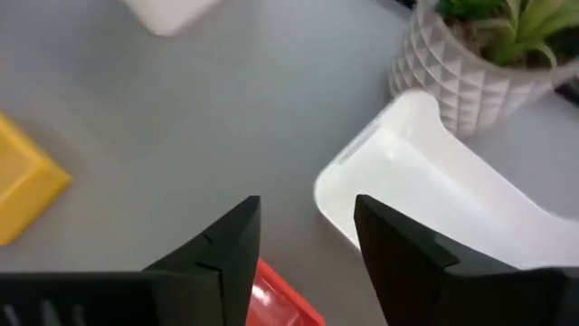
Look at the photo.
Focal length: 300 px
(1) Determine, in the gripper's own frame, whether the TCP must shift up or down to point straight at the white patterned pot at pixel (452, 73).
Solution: It's up in the gripper's frame.
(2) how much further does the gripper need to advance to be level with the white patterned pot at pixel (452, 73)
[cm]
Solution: Around 15.8 centimeters to go.
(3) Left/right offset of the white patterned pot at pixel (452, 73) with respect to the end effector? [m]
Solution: Something like 0.127 meters right.
